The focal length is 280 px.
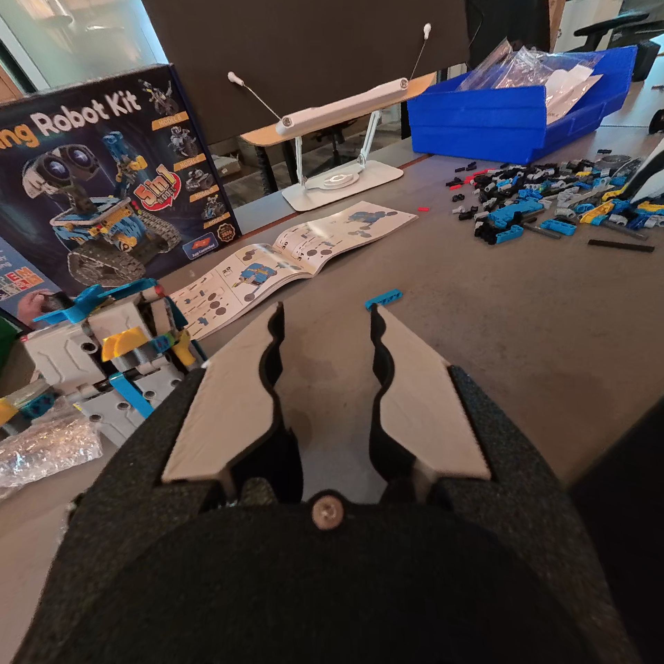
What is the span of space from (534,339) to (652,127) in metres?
0.511

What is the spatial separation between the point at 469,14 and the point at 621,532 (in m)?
1.851

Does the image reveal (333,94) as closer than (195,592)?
No

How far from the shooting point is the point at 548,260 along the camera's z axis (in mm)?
282

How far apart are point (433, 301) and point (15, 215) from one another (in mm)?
461

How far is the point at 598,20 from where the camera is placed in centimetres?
332.2

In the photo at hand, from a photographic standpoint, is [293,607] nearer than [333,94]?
Yes

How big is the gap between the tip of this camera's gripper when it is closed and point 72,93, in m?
0.382

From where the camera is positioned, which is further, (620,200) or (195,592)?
(620,200)

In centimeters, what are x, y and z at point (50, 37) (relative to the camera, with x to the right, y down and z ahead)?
(-239.1, -250.2, 236.7)

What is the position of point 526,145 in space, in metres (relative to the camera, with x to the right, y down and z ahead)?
(0.302, -0.290, 0.433)

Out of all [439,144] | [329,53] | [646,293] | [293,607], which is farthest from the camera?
[439,144]

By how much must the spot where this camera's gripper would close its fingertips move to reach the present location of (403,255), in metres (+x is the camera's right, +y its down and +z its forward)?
(0.088, -0.080, 0.191)

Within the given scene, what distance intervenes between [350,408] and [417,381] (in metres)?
0.133

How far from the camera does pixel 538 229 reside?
1.034 feet

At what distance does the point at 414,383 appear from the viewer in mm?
86

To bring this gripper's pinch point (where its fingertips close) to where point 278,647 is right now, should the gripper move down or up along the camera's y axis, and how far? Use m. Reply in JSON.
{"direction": "down", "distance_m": 0.057}

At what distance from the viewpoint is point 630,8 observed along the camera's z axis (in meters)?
3.722

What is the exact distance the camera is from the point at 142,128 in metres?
0.338

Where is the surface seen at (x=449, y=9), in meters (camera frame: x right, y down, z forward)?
(0.177, -0.486, 0.420)

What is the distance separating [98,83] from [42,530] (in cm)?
41.9

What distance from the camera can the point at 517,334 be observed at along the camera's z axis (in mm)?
227

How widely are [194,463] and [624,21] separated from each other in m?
2.054

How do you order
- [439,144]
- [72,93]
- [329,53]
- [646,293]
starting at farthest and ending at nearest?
[439,144] > [329,53] > [72,93] > [646,293]

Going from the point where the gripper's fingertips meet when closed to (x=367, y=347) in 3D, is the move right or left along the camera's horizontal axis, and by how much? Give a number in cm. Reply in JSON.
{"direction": "right", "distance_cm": 3.2}

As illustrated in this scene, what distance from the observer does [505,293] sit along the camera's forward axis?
262 millimetres

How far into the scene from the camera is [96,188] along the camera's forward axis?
1.111ft
